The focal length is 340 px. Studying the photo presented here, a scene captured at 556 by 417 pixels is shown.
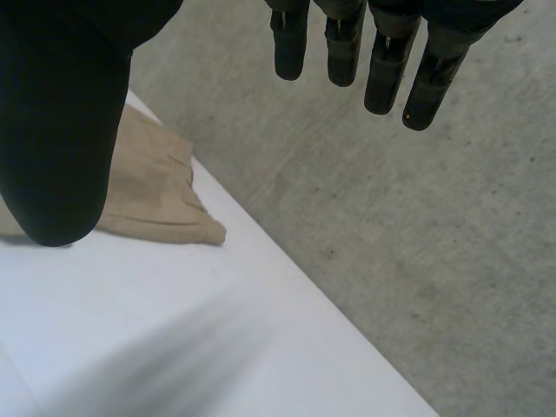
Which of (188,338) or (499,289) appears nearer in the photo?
(188,338)

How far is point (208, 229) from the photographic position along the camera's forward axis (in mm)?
590

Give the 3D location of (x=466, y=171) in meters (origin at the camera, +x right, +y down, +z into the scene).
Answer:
(0.345, -0.061, 0.611)

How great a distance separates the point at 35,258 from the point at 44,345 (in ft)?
0.340

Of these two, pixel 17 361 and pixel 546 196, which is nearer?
pixel 17 361

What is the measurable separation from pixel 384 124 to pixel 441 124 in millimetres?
101

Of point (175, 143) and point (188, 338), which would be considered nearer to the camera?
point (188, 338)

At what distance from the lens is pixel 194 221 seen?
575mm

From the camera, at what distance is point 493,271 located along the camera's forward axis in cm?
60.4

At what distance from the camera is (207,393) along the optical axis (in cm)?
35.7

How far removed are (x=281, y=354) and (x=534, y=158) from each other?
1.716 ft

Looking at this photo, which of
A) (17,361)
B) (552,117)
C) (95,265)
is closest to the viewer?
(17,361)

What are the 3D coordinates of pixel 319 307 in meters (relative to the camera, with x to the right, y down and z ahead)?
(0.087, 0.202, 0.674)

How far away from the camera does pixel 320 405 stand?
0.457m

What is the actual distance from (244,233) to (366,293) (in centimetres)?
27.8

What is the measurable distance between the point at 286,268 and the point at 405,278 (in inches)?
9.28

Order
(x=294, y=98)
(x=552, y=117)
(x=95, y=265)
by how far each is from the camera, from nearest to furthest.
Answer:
(x=95, y=265)
(x=552, y=117)
(x=294, y=98)

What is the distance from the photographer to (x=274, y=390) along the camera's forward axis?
1.391 ft

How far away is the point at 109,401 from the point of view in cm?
29.1

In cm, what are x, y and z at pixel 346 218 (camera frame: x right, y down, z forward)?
(14.6, 2.6, 70.5)

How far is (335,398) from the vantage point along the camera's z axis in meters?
0.495

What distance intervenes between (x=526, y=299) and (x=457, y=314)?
0.114 m

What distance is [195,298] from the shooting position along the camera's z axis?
47.0cm
